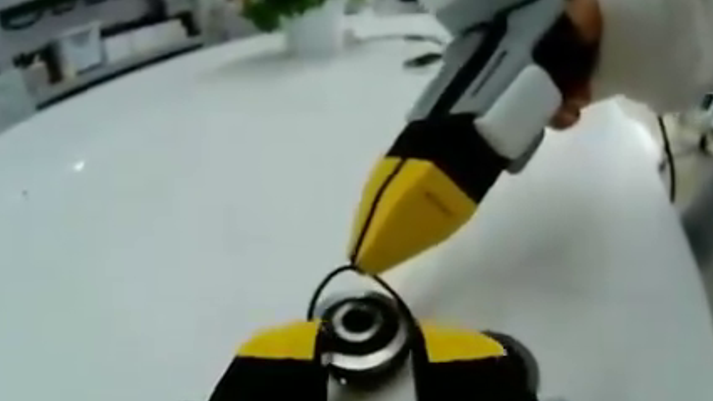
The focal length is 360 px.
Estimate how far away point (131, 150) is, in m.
0.353
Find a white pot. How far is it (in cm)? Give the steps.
Location: (312, 34)
Edges: (284, 26), (343, 26)
Apparent span = 343 − 284 = 59 px
True span ≈ 13.1 cm
Depth = focal length × true span / apparent span = 360 × 13.1 / 59 = 79.9 cm
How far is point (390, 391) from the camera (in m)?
0.120
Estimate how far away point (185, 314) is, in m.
0.155
